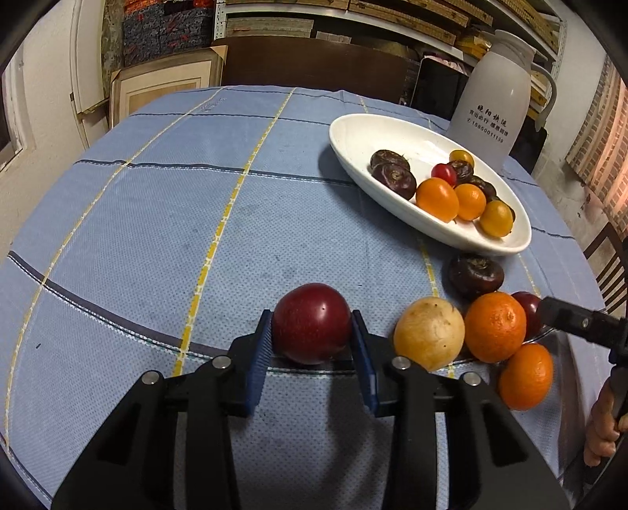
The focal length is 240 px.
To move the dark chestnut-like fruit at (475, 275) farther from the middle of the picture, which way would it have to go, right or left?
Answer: right
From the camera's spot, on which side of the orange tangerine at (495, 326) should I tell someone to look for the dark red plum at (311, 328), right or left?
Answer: left
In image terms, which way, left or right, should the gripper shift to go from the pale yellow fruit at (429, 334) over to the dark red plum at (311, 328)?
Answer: left
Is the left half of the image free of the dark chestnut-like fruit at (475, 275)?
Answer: yes
